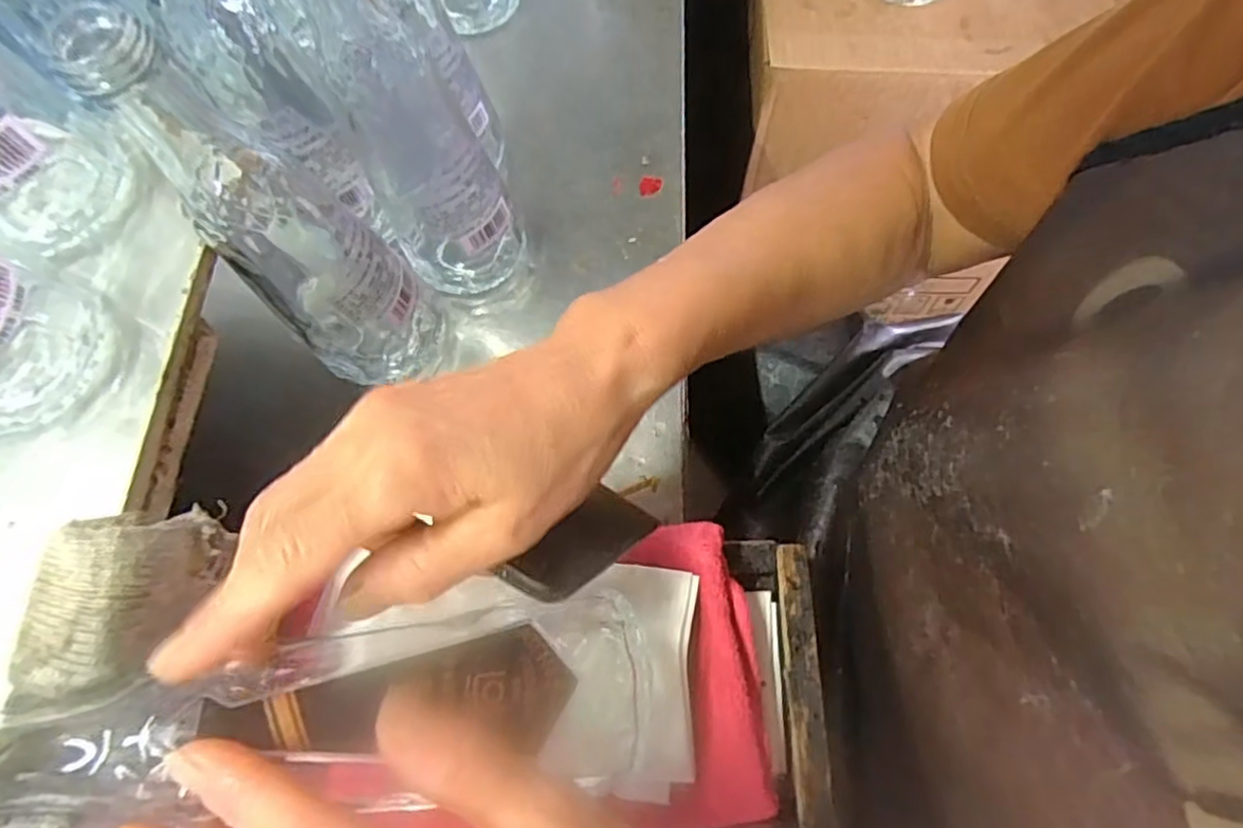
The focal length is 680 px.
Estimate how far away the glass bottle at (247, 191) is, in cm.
29.5
